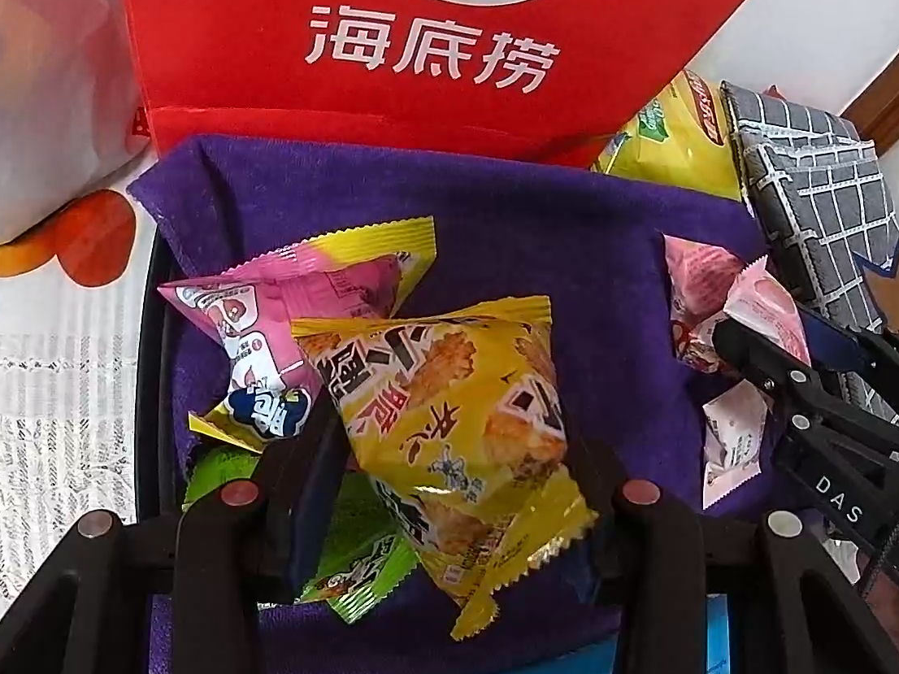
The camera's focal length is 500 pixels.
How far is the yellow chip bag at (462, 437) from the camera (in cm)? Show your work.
Physical size: about 3.9 cm
Opposite edges: (373, 482), (556, 391)
Size in the image = sqrt((556 - 373)^2 + (482 - 391)^2) = 204 px
Depth = focal length * physical size / size in the image = 500 * 3.9 / 204 = 9.6 cm
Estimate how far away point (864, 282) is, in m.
0.324
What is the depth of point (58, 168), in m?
0.165
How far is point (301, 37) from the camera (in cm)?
15.8
